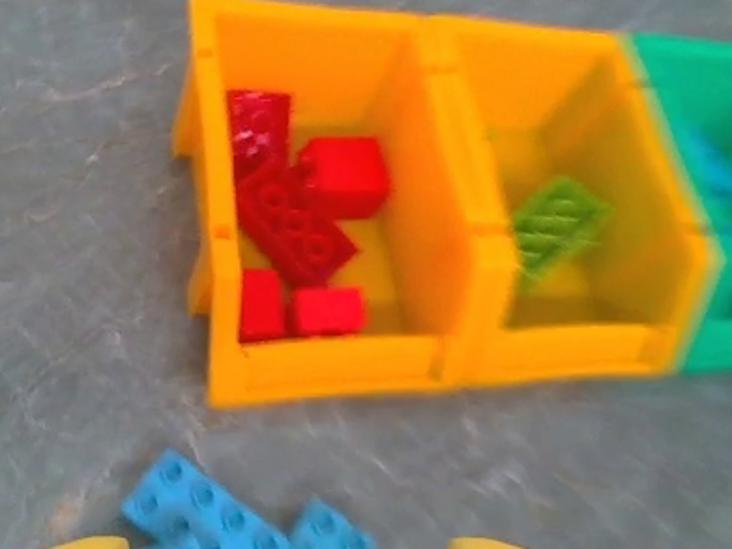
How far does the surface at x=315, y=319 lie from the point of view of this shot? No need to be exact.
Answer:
33 centimetres.
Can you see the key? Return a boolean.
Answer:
False
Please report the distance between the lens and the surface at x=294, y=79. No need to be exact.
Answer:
38 centimetres.
